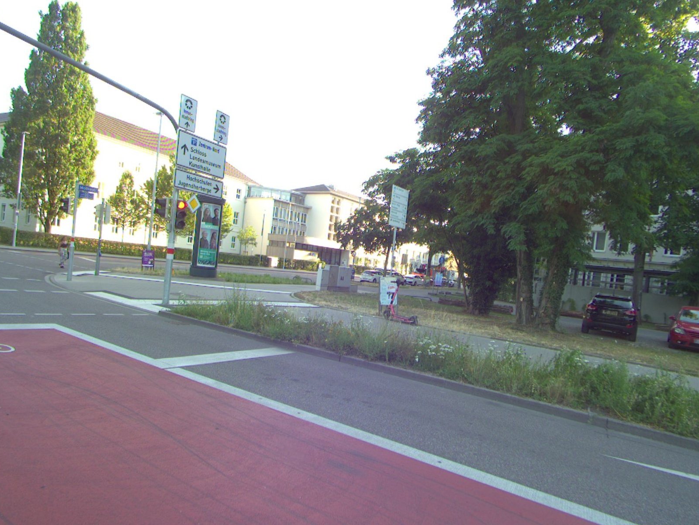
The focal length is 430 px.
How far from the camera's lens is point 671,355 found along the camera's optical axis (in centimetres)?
1343

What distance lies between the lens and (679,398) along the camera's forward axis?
621 cm

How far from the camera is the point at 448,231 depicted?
20078 mm

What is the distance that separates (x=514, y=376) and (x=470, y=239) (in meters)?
13.9

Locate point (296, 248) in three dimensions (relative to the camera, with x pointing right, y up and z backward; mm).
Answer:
(-8062, 2005, -64586)

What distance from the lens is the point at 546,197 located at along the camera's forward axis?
12.6 metres

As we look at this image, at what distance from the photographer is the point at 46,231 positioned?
38.7 m

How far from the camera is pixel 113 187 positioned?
177ft

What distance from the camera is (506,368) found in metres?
7.29

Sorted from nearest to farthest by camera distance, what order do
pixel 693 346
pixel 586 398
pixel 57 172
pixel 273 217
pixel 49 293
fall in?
pixel 586 398 < pixel 49 293 < pixel 693 346 < pixel 57 172 < pixel 273 217

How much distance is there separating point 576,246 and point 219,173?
37.6 ft

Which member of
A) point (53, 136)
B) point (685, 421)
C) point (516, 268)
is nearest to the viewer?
point (685, 421)

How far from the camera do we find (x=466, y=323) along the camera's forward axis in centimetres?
1483

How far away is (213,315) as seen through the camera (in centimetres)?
1049

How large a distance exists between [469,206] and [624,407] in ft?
36.8

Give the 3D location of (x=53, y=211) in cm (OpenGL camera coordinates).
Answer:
(-2673, 446, -3758)

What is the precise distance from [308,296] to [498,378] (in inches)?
462

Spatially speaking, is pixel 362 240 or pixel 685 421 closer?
pixel 685 421

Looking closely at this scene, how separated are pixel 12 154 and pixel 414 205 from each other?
36358 millimetres

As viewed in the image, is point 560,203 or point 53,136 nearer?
point 560,203

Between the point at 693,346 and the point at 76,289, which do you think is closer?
the point at 76,289

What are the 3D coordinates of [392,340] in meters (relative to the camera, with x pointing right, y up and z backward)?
(0.80, -1.43, -8.21)

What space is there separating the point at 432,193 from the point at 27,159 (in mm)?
35378
